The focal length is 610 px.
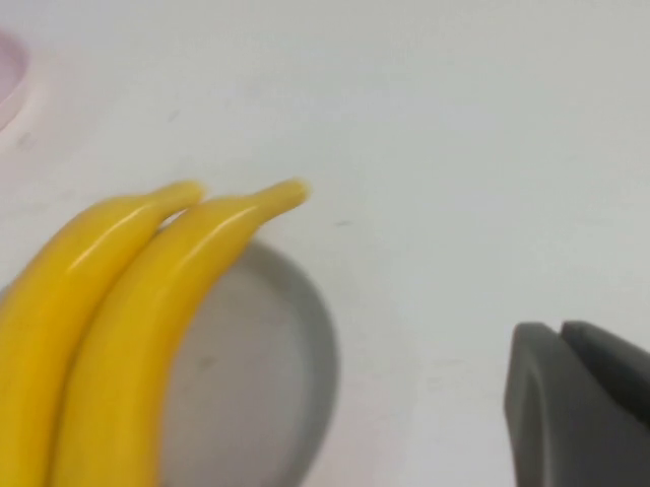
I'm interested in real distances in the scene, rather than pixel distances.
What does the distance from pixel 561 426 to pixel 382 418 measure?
20.8 cm

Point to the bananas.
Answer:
(153, 325)

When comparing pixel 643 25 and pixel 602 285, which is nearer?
pixel 602 285

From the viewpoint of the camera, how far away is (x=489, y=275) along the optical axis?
1.108ft

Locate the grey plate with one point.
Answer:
(269,365)

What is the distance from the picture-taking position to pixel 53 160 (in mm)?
429

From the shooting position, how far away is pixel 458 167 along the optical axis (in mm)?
400

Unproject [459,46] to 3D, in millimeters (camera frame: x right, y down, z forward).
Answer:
(112, -173, 508)

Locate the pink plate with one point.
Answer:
(9, 76)

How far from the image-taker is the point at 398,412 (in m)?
0.284

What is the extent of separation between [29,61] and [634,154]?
0.475 metres

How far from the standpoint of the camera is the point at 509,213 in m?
0.370

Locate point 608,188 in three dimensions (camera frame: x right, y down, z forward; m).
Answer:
(0.175, -0.042, 0.380)

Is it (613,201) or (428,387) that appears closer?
(428,387)

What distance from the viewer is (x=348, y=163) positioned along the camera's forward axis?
16.13 inches

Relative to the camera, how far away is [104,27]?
56.4cm

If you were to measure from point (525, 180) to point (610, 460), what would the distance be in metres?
0.338

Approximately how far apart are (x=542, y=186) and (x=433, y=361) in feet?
0.492

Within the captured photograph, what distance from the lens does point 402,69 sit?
1.595 feet

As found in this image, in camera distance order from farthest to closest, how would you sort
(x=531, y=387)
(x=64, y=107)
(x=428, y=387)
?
1. (x=64, y=107)
2. (x=428, y=387)
3. (x=531, y=387)
